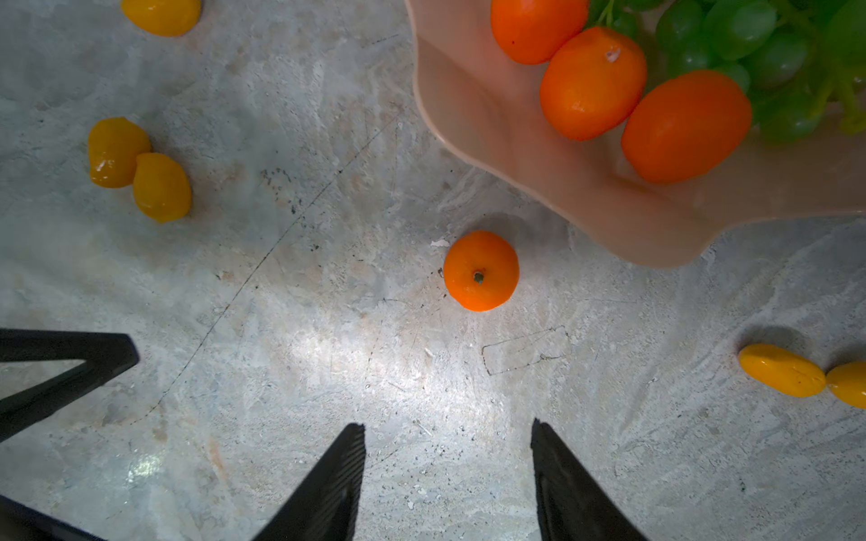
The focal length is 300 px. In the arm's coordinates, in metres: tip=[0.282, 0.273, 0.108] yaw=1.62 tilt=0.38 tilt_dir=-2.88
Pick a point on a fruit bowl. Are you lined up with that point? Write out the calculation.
Fruit bowl: at (654, 224)
Where the gripper would land: (455, 334)
Gap right in the picture: about 0.085 m
Gap up in the picture: about 0.064 m
Picture right, in the arm's axes = (cos(yaw), sin(yaw)) = (cos(1.62), sin(1.62)) = (-0.049, 0.999)
Picture up, in the arm's axes = (-sin(yaw), cos(yaw)) = (-0.999, -0.049)
Move = gap right * picture right + gap up * picture up = 0.085 * (-0.049, 0.999) + 0.064 * (-0.999, -0.049) = (-0.068, 0.082) m
New position = tip + move = (0.282, 0.273) + (-0.068, 0.082) = (0.214, 0.355) m
Distance to move = sqrt((-0.068)^2 + 0.082^2) = 0.107 m
Lined up (within 0.02 m)? 0.107 >= 0.02, so no
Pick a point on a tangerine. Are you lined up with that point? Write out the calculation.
Tangerine: at (533, 25)
Where the gripper would land: (455, 334)
Gap right in the picture: about 0.034 m
Gap up in the picture: about 0.141 m
Picture right, in the arm's axes = (cos(yaw), sin(yaw)) = (cos(1.62), sin(1.62)) = (-0.049, 0.999)
Picture up, in the arm's axes = (-sin(yaw), cos(yaw)) = (-0.999, -0.049)
Move = gap right * picture right + gap up * picture up = 0.034 * (-0.049, 0.999) + 0.141 * (-0.999, -0.049) = (-0.143, 0.027) m
New position = tip + move = (0.282, 0.273) + (-0.143, 0.027) = (0.139, 0.300) m
Distance to move = sqrt((-0.143)^2 + 0.027^2) = 0.146 m
Lined up (within 0.02 m)? 0.146 >= 0.02, so no
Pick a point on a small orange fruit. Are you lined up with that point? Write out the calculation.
Small orange fruit: at (482, 267)
Where the gripper would land: (455, 334)
Gap right in the picture: about 0.016 m
Gap up in the picture: about 0.044 m
Picture right, in the arm's axes = (cos(yaw), sin(yaw)) = (cos(1.62), sin(1.62)) = (-0.049, 0.999)
Picture up, in the arm's axes = (-sin(yaw), cos(yaw)) = (-0.999, -0.049)
Move = gap right * picture right + gap up * picture up = 0.016 * (-0.049, 0.999) + 0.044 * (-0.999, -0.049) = (-0.045, 0.014) m
New position = tip + move = (0.282, 0.273) + (-0.045, 0.014) = (0.237, 0.287) m
Distance to move = sqrt((-0.045)^2 + 0.014^2) = 0.047 m
Lined up (within 0.02 m)? 0.047 >= 0.02, so no
